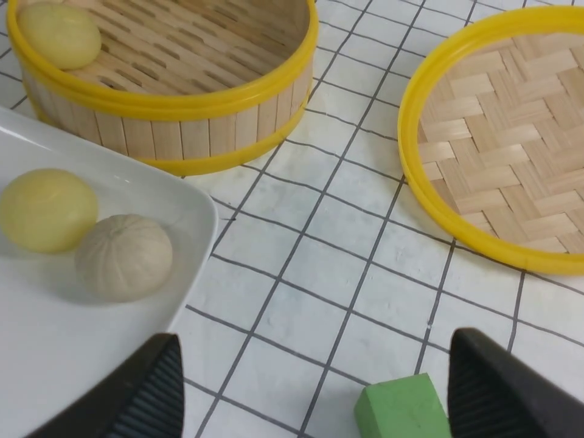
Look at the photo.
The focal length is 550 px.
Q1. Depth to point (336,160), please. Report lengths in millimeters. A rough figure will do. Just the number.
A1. 418

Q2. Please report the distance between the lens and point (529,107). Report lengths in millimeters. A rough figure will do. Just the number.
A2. 420

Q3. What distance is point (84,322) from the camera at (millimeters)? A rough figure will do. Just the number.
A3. 314

